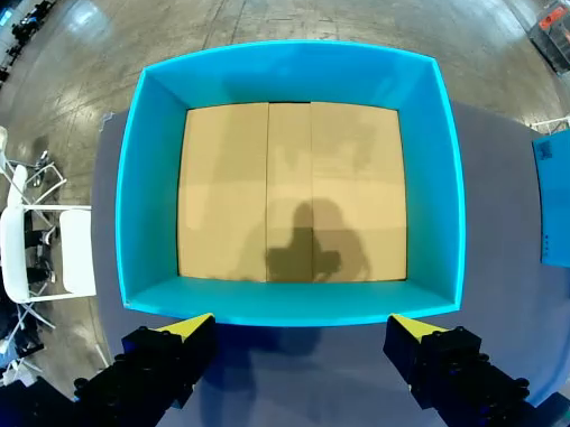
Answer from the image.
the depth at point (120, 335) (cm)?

about 35.3 centimetres

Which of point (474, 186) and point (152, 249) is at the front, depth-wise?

point (152, 249)

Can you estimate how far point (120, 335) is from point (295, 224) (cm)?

about 42.6 centimetres

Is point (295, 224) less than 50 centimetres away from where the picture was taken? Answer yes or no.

yes

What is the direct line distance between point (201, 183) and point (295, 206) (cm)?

about 15.1 centimetres

